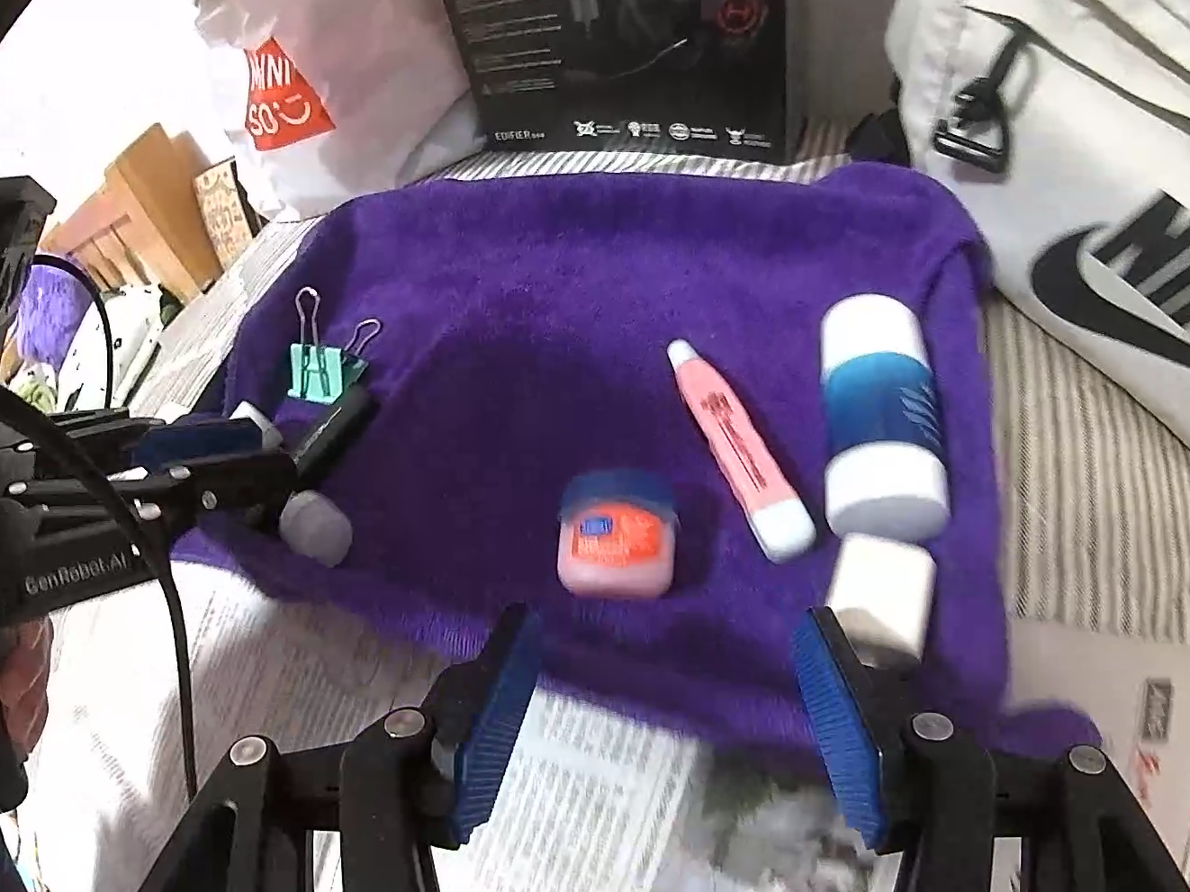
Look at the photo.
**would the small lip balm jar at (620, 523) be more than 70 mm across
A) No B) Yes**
A

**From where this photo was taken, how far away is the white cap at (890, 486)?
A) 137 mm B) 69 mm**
A

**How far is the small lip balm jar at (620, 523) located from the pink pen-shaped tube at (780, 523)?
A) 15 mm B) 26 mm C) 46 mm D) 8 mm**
C

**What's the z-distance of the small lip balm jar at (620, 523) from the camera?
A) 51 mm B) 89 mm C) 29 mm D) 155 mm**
D

